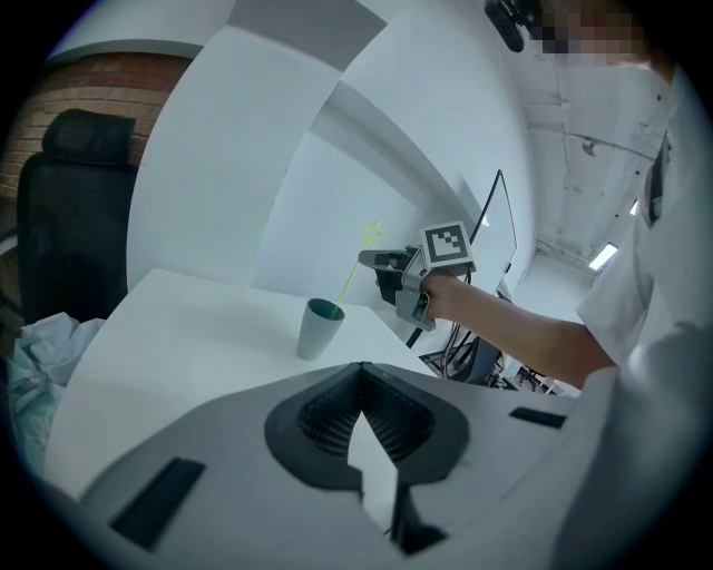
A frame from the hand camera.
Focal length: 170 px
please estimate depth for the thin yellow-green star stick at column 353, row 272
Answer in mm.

869 millimetres

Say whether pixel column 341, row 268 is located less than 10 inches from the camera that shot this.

No

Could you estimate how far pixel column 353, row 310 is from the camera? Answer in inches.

26.7 inches

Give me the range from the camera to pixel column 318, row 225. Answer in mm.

672 millimetres

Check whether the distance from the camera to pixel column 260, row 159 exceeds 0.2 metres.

Yes

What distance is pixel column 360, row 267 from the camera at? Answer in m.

0.878 metres

